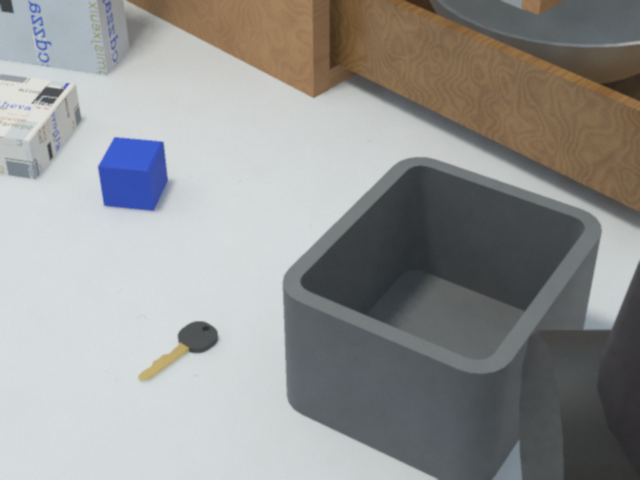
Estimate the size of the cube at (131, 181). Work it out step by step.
Actual span ≈ 4.1 cm
Edges: (129, 208), (136, 139)
Span in pixels = √((136 - 129)² + (208 - 139)²) = 69 px
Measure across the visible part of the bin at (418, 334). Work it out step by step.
Actual span ≈ 14.6 cm
Edges: (366, 445), (492, 178)
Span in pixels = √((492 - 366)² + (445 - 178)²) = 295 px
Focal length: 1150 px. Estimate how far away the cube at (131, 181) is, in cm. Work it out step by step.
Distance = focal length × actual span / span in pixels = 1150 × 4.1 / 69 = 68.3 cm
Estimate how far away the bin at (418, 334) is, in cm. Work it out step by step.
Distance = focal length × actual span / span in pixels = 1150 × 14.6 / 295 = 56.9 cm
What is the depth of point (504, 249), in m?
0.581
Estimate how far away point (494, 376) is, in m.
0.468
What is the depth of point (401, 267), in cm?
61.6
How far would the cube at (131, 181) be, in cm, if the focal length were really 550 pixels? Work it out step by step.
Distance = focal length × actual span / span in pixels = 550 × 4.1 / 69 = 32.7 cm
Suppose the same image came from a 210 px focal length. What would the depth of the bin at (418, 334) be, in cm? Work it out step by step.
Distance = focal length × actual span / span in pixels = 210 × 14.6 / 295 = 10.4 cm
